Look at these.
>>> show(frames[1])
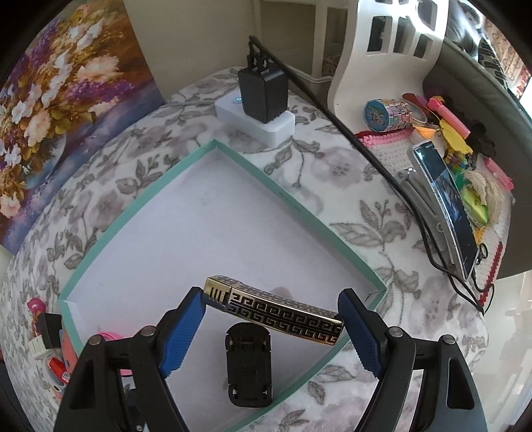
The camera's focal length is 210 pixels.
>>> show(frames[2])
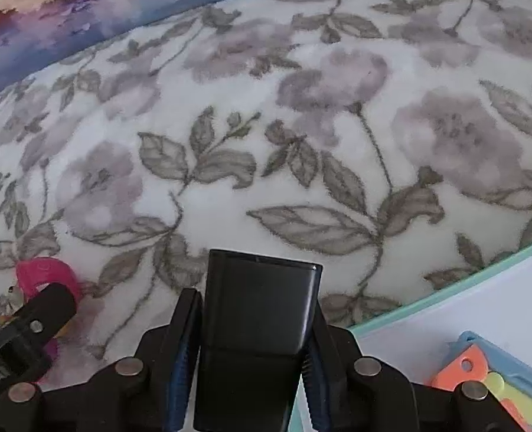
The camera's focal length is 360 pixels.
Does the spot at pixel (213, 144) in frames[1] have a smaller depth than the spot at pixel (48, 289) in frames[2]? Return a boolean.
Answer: False
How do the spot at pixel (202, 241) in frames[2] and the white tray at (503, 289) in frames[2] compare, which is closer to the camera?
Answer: The white tray at (503, 289) in frames[2]
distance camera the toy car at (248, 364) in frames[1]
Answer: 13.2 cm
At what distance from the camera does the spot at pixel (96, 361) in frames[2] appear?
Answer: 16.7 cm
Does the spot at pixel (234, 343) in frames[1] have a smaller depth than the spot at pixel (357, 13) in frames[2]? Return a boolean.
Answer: True
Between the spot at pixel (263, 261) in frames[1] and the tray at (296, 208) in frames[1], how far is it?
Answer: 5.8 cm
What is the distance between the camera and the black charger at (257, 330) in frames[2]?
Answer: 9.5 cm
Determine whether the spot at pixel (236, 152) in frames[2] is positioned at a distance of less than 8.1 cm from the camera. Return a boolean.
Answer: False
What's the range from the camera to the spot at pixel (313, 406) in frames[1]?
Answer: 13.6 cm
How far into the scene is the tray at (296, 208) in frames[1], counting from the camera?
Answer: 18.3 cm
